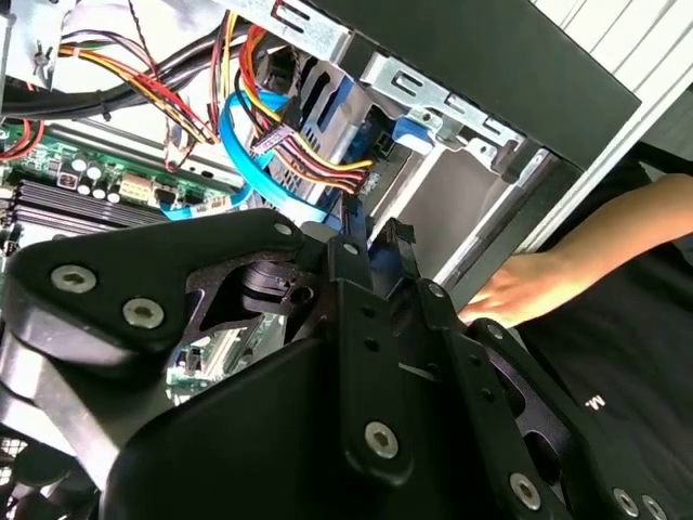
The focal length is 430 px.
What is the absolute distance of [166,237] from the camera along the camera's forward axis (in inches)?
3.38

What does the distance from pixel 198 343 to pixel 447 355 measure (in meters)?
0.378

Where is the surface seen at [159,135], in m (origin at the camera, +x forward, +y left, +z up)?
(0.300, 0.130, 0.086)

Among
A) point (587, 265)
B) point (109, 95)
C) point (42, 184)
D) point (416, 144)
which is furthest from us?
point (587, 265)

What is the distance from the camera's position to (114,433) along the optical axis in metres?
0.061

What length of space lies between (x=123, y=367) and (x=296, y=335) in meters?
0.052

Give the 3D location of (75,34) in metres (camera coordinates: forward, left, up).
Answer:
(0.234, 0.149, 0.124)

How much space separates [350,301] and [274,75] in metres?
0.219

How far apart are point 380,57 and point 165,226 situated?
0.323 feet

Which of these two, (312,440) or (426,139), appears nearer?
(312,440)

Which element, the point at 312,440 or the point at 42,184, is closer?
the point at 312,440

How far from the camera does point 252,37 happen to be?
0.161 meters

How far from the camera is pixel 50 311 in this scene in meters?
0.061

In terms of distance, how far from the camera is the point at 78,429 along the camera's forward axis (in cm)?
6.4

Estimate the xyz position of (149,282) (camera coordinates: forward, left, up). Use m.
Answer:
(0.074, 0.034, -0.004)

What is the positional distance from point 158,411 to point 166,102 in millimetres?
196

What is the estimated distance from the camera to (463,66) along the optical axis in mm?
153

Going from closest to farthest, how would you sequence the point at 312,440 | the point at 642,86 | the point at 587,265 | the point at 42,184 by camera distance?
the point at 312,440, the point at 42,184, the point at 642,86, the point at 587,265

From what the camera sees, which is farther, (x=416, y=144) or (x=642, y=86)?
(x=642, y=86)

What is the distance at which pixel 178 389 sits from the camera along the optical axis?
0.459 metres

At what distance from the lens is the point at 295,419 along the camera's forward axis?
2.72 inches

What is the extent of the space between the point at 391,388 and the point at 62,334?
52 millimetres

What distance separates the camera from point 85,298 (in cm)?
6.5
